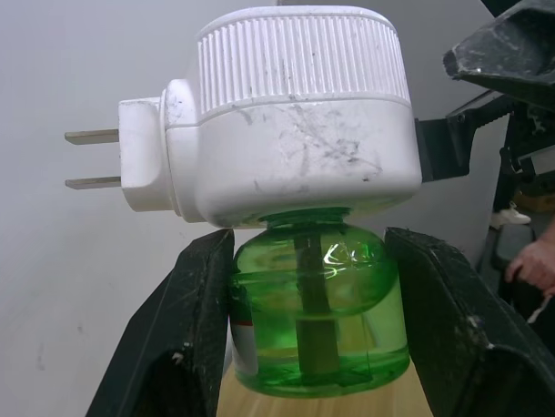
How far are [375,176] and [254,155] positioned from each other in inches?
0.94

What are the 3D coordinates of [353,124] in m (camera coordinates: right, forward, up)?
(0.015, 0.070, 0.016)

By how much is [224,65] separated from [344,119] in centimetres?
2.6

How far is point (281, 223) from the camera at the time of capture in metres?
0.078

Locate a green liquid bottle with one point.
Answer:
[317, 320]

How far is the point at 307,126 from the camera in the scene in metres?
0.069

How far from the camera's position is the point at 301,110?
0.069 meters

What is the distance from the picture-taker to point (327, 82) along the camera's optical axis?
7.1 cm

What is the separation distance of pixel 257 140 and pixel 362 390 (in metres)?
0.057

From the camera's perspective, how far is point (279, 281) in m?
0.074

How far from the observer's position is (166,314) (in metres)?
0.063

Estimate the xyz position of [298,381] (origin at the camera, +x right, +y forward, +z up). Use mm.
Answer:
(5, 77, -37)

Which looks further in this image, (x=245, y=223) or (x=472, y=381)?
(x=245, y=223)

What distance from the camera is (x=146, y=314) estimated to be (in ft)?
0.212

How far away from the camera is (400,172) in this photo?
7.3 centimetres

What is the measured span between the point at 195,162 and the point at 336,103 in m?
0.032
